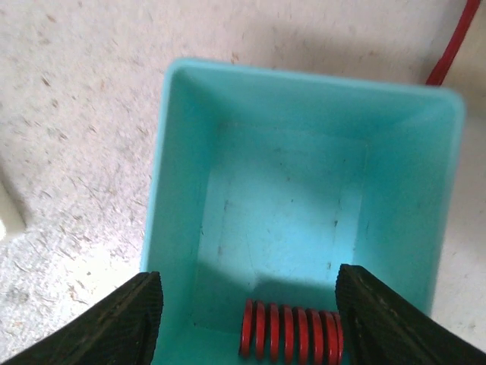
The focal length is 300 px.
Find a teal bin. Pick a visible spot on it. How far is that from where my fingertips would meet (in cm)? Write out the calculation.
Where the fingertips would meet: at (243, 283), depth ≈ 9.6 cm
Teal bin: at (178, 191), depth ≈ 13.0 cm
Ahead = object depth − fingertip depth = 13.0 − 9.6 = 3.4 cm
Right of the fingertips ≈ -2.8 cm
Down from the fingertips ≈ -2.9 cm
Straight-line distance = √(ahead² + right² + down²) = √(3.4² + (-2.8)² + (-2.9)²) = 5.3 cm
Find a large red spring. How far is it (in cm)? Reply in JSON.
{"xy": [290, 333], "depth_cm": 15.0}
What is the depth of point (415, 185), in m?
0.12
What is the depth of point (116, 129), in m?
0.18
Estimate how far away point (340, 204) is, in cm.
17.2
